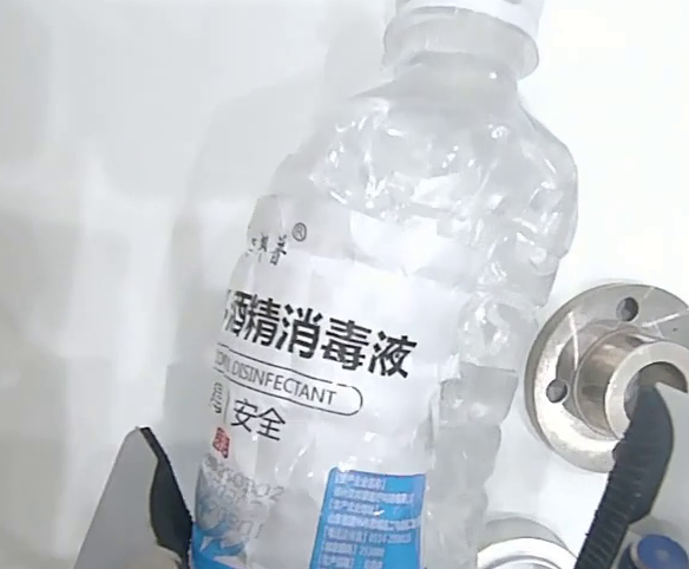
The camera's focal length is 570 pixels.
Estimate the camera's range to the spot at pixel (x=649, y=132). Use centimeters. approx. 15.7 cm
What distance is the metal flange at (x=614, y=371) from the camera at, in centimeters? approx. 14.6 cm
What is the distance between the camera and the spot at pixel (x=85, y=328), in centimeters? approx. 15.7 cm
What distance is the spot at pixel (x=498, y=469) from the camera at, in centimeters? approx. 16.5 cm
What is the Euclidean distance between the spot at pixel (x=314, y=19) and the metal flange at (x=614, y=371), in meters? approx. 0.119 m
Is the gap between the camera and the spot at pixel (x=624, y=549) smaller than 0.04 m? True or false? false
